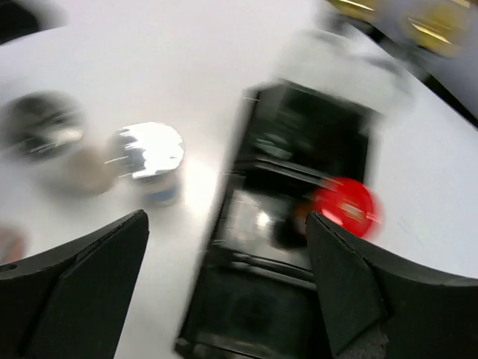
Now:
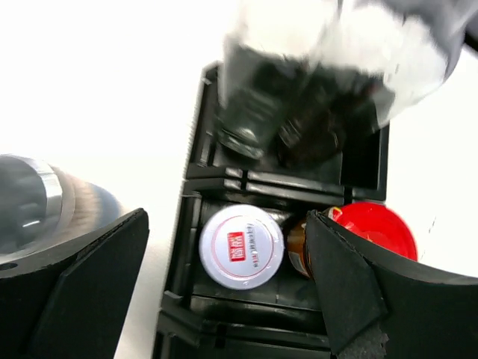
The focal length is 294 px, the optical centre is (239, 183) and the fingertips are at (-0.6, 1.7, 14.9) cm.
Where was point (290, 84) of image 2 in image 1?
[313, 109]
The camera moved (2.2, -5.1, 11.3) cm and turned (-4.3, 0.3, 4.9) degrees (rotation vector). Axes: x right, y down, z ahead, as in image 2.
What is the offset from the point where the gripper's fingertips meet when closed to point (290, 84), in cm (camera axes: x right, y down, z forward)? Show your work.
Match in image 1: (313, 109)
Lens distortion: too large to triangulate
Depth ≈ 18.3 cm
Right of the camera = (x − centre x) × depth ÷ focal length = (290 − 239) × 18.3 ÷ 294 = 3.2 cm
Down from the camera = (y − centre y) × depth ÷ focal length = (84 − 183) × 18.3 ÷ 294 = -6.2 cm
From the fingertips = (right, down, depth) − fingertips = (3.2, -6.2, 18.3) − (-0.6, 1.7, 14.9) = (3.8, -7.9, 3.4) cm
Is that point where the fingertips would close? no
